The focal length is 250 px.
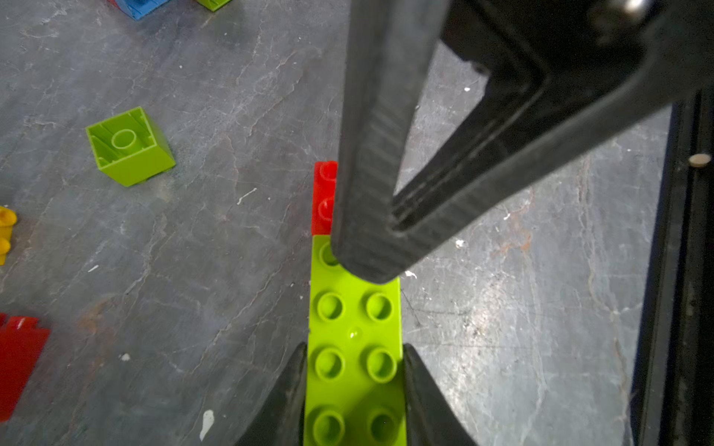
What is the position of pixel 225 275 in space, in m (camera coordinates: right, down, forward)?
(-0.075, 0.028, 0.146)

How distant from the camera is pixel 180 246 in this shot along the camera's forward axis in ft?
0.49

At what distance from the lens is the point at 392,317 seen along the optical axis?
0.276 ft

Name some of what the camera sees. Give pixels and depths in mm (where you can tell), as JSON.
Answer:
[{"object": "red brick", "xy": [324, 197]}, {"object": "lime oblong lego brick", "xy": [353, 331], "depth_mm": 83}]

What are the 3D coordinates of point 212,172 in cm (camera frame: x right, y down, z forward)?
(-9.6, -3.2, 16.8)

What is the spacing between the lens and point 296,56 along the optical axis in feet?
0.68

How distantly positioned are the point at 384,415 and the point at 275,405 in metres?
0.03

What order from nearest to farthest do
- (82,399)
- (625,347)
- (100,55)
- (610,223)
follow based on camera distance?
(82,399) < (625,347) < (610,223) < (100,55)

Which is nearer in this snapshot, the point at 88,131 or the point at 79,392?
the point at 79,392

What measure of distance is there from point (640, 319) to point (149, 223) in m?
0.31

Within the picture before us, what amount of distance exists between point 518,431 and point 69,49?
390mm

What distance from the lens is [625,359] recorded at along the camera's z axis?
143 mm

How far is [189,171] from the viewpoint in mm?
167

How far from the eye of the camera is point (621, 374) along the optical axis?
141 millimetres

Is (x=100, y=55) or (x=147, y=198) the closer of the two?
(x=147, y=198)

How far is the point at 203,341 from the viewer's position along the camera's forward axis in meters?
0.13

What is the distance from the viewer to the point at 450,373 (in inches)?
5.35

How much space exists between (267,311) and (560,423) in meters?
0.17
